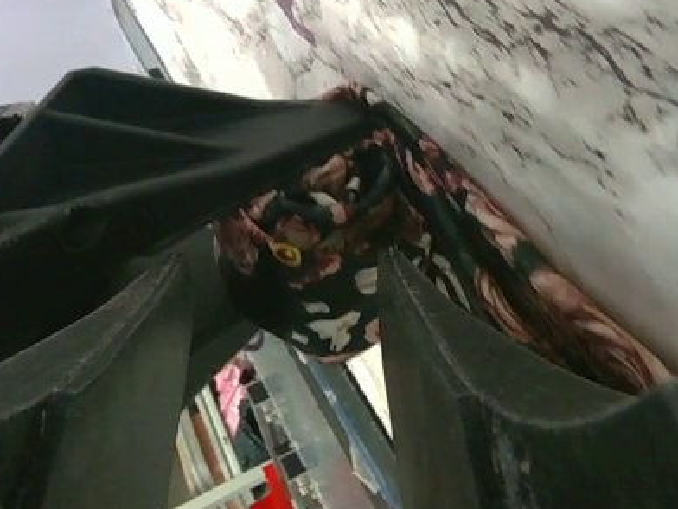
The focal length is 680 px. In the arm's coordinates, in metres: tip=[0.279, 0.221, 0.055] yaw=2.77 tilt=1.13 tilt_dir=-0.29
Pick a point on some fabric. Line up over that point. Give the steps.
Fabric: at (308, 239)
Going straight down, the gripper lands at: (419, 205)
Error right in the picture: about -0.006 m
Error up in the picture: about -0.006 m
Picture right, in the arm's axes = (cos(yaw), sin(yaw)) = (cos(2.77), sin(2.77)) = (-0.932, 0.363)
Picture up, in the arm's axes = (-sin(yaw), cos(yaw)) = (-0.363, -0.932)
Move = error right * picture right + error up * picture up = -0.006 * (-0.932, 0.363) + (-0.006) * (-0.363, -0.932) = (0.008, 0.003) m
Goal = tip + move = (0.279, 0.221) + (0.008, 0.003) = (0.287, 0.224) m
Distance to move = sqrt(0.008^2 + 0.003^2) = 0.009 m
Lined up to begin with (within 0.02 m)? 0.009 < 0.02, so yes
